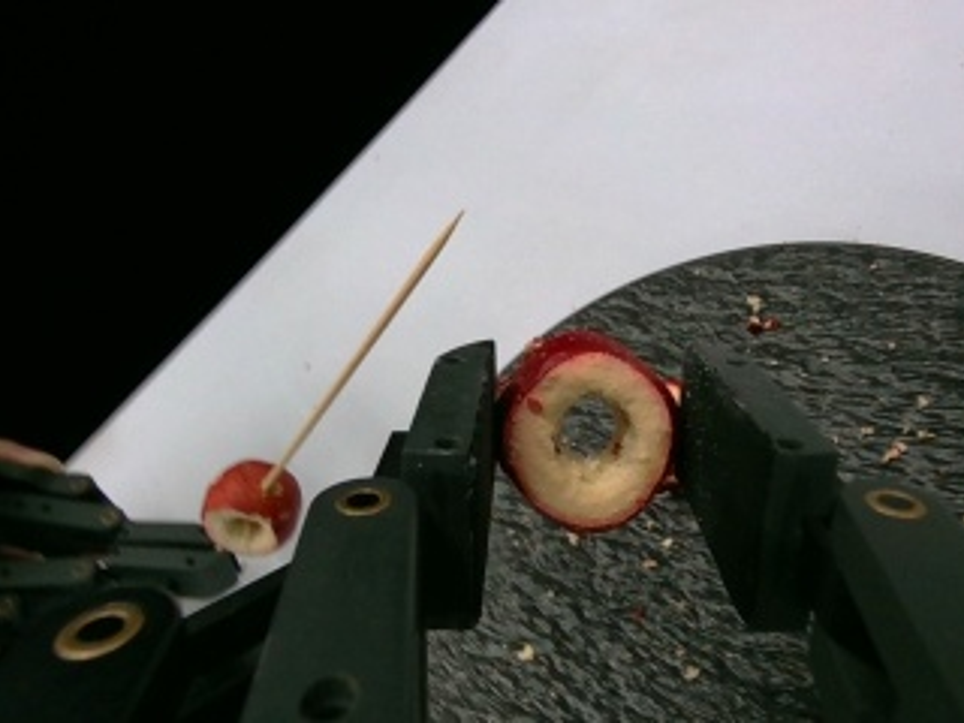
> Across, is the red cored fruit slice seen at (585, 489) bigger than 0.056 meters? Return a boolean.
False
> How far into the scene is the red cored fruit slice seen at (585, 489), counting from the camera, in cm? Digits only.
10.1
